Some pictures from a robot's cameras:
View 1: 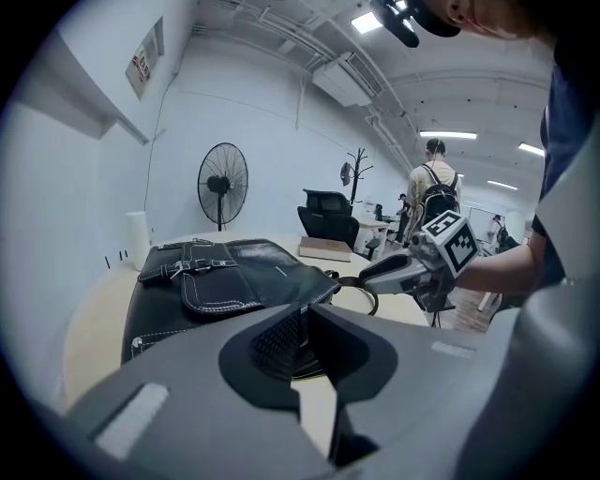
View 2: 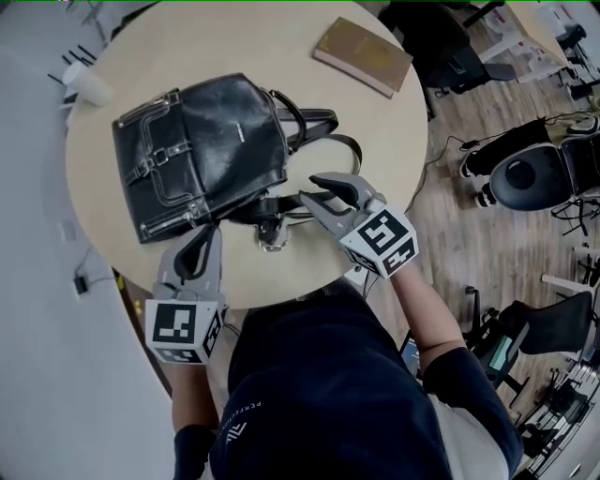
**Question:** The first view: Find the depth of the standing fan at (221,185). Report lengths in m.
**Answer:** 1.20 m.

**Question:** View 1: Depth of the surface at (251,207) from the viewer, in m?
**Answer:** 1.67 m.

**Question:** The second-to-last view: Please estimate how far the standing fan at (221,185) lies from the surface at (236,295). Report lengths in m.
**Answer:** 1.38 m.

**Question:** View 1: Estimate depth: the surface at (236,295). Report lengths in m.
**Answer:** 0.14 m.

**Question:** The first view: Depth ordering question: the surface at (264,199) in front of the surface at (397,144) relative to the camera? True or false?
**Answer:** True.

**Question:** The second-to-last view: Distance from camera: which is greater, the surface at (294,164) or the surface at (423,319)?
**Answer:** The surface at (294,164).

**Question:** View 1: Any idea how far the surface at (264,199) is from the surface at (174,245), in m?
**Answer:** 1.64 m.

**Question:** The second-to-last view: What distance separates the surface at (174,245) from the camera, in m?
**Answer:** 0.20 m.

